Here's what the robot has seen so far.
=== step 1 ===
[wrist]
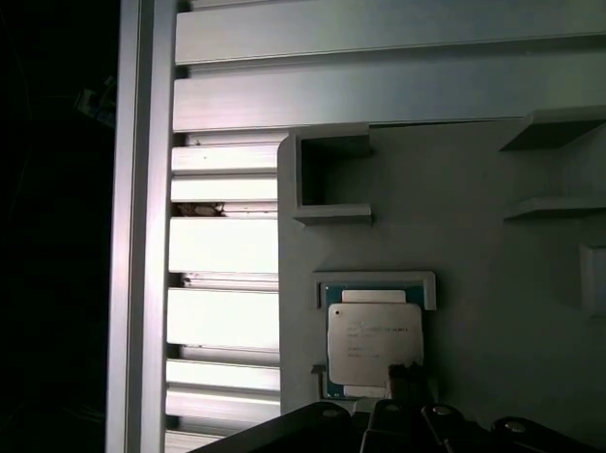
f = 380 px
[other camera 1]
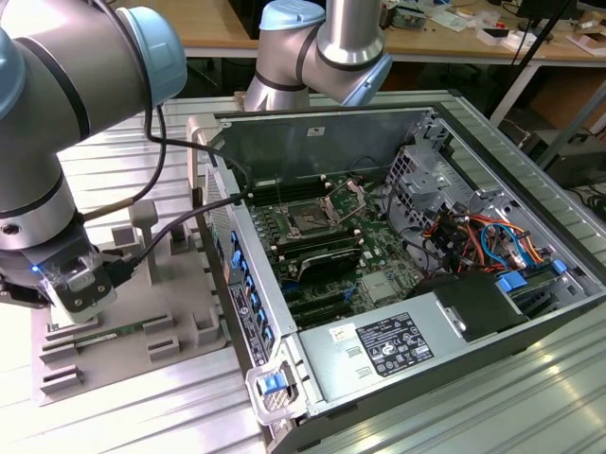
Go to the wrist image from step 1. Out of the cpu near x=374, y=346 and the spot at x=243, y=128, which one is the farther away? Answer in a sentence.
The spot at x=243, y=128, it's more distant.
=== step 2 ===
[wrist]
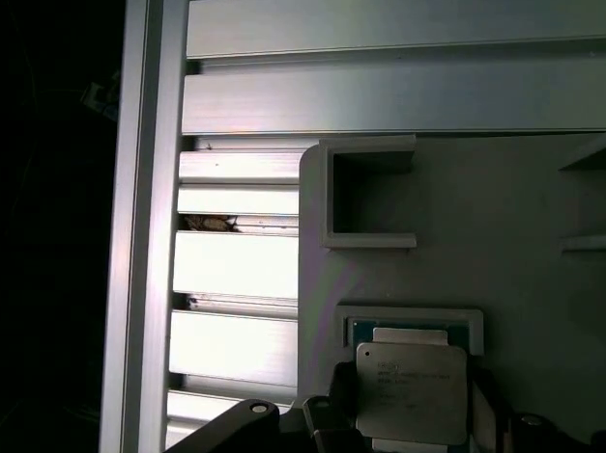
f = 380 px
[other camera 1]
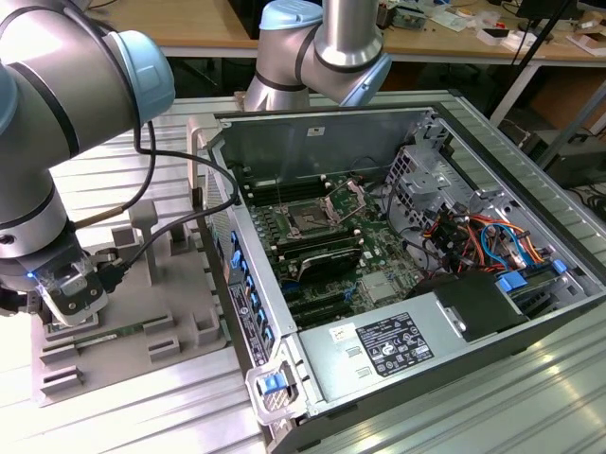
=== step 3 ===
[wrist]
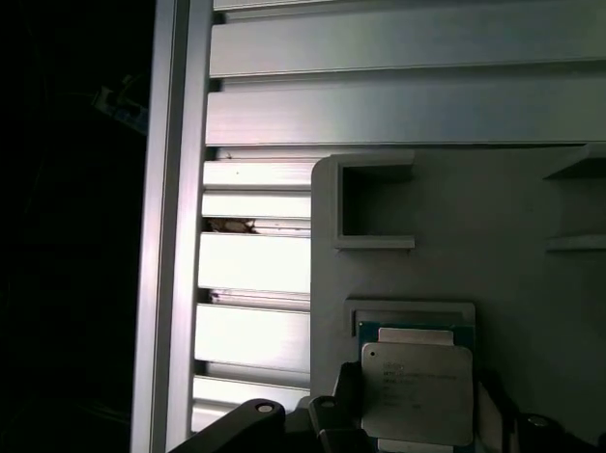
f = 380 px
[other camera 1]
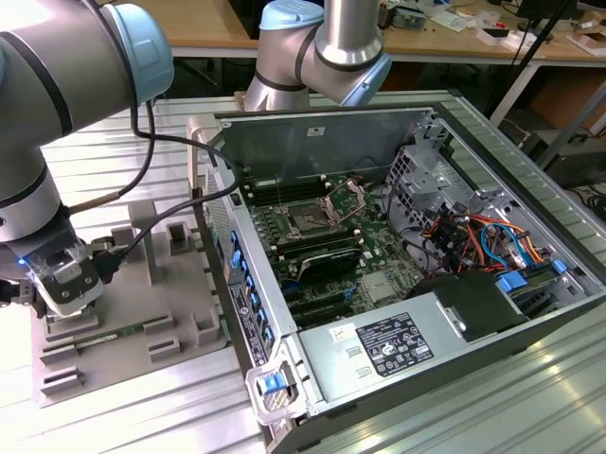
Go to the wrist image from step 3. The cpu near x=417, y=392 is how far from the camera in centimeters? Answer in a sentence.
It's about 12.5 cm away.
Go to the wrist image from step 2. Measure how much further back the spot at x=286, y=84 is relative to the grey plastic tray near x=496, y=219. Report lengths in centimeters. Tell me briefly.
By about 3.3 cm.
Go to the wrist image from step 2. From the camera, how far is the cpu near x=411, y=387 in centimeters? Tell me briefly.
12.4 cm or so.
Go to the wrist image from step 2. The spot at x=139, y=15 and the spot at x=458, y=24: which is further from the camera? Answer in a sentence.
The spot at x=139, y=15 is deeper.
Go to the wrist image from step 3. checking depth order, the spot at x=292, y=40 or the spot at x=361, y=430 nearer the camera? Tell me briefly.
The spot at x=361, y=430, by the look of it.
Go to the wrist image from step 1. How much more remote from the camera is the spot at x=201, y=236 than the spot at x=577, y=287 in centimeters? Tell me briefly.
4.6 cm farther.
